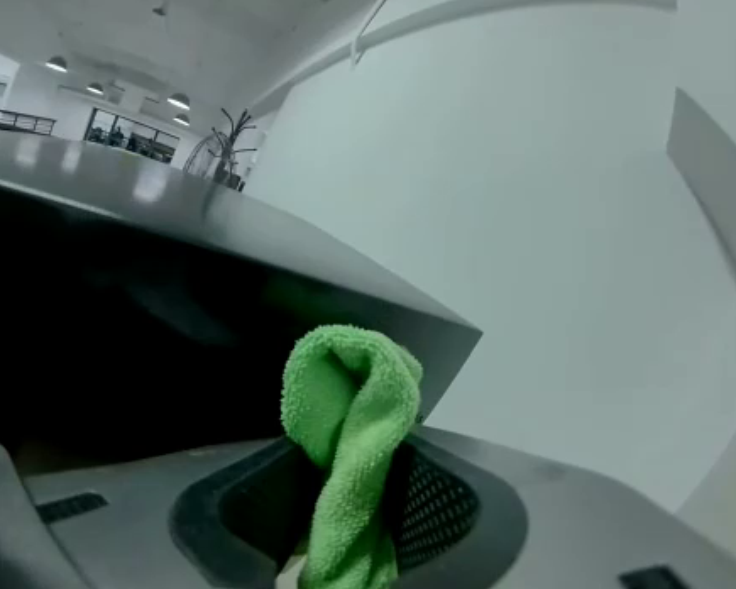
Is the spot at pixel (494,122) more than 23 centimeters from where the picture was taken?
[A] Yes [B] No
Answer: [A]
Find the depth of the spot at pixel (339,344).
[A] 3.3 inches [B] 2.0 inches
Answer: [A]
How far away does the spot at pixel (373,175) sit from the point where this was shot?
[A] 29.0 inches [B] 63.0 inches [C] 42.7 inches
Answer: [A]
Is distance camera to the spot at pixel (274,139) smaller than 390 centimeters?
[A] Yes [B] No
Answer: [A]
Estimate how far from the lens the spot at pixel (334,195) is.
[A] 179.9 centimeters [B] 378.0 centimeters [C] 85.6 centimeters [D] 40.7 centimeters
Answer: [C]
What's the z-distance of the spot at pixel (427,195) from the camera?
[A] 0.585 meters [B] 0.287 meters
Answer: [A]
